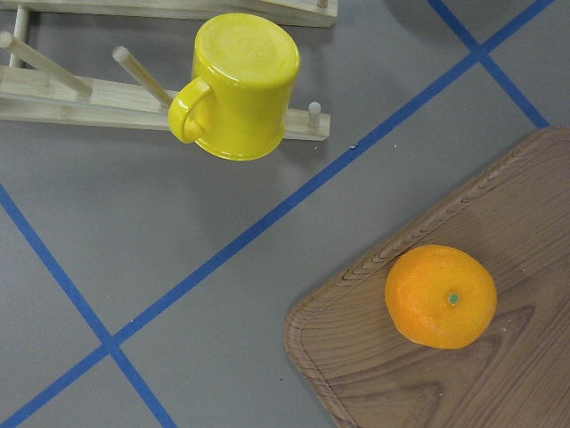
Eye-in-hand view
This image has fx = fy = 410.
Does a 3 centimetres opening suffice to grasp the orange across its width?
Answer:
No.
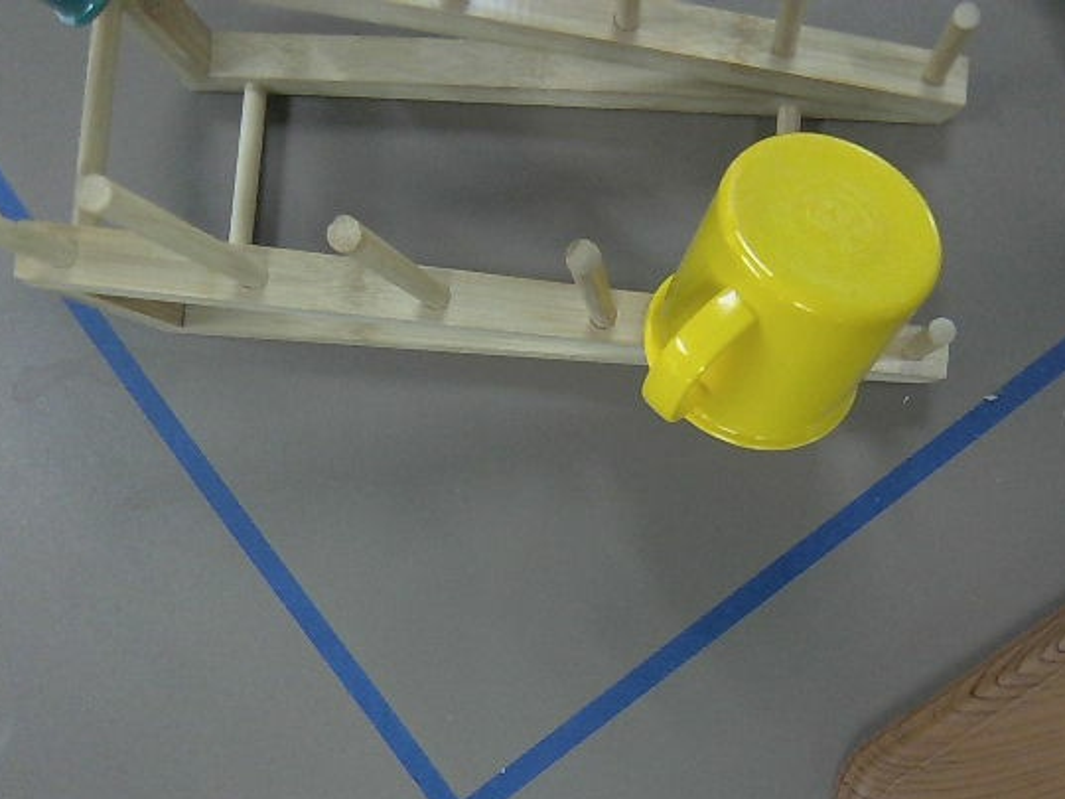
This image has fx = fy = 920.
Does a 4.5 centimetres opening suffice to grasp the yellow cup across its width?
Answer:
No.
